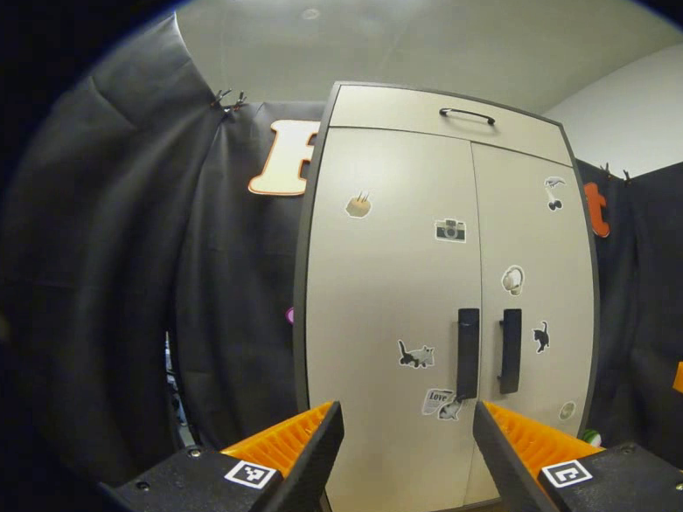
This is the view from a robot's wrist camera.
1. Distance of the cabinet @ (339,253) from the lens? Round it. Reply in plain English.
From the viewpoint of this photo, the cabinet @ (339,253) is 39 centimetres away.
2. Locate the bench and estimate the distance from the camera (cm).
The camera can't see the bench from here.
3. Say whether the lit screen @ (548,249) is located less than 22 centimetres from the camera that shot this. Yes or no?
This image doesn't seem to have a lit screen in it.
4. Estimate the camera's range to point (290,198). Round it. Reply in plain English.
From the viewpoint of this photo, point (290,198) is 75 centimetres away.
